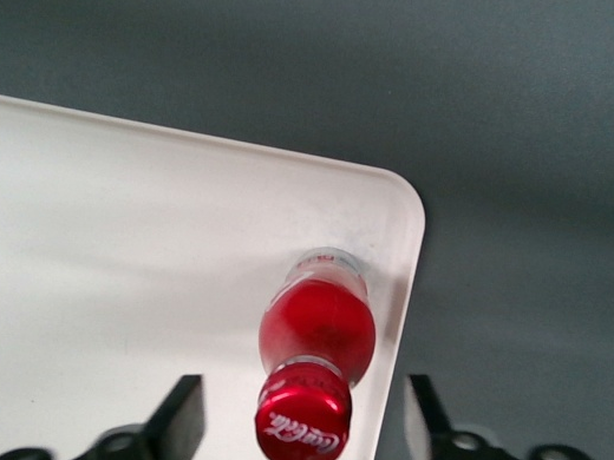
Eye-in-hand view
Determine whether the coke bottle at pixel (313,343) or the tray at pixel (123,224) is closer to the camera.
The coke bottle
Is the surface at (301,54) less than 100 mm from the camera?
No
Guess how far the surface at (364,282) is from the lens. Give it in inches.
11.4 in
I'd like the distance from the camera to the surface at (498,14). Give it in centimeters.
28.7 cm
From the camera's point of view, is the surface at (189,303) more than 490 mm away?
No
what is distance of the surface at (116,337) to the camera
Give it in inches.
12.6 in
